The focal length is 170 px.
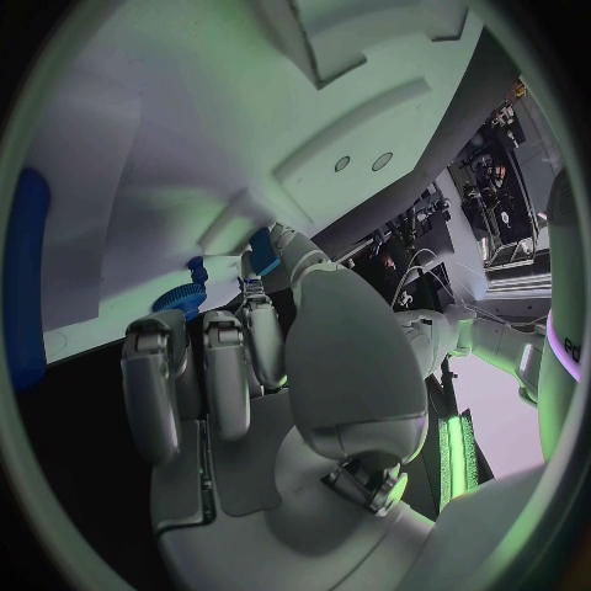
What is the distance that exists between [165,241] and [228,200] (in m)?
0.044

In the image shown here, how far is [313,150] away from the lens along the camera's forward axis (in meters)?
0.081

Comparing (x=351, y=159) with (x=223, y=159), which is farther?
(x=351, y=159)

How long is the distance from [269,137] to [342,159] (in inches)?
2.13

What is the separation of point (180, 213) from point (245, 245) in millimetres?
68

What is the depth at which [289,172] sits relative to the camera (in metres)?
0.088

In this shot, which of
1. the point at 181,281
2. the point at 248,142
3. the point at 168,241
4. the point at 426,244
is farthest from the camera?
the point at 426,244

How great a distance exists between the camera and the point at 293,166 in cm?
8.6

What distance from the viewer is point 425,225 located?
1067mm

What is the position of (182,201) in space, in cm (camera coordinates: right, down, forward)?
(-5.4, -3.8, 6.8)

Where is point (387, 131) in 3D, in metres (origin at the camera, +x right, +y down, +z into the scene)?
(0.065, -0.089, 0.080)

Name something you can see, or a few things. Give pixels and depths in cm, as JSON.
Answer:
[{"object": "gear", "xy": [185, 297], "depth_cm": 14.2}]

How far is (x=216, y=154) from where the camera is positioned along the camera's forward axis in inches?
2.29

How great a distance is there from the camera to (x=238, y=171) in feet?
0.244

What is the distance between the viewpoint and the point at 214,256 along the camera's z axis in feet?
0.451

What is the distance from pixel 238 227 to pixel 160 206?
5.4cm

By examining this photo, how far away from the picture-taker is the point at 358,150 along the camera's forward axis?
9.1 cm

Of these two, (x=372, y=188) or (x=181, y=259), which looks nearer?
(x=181, y=259)
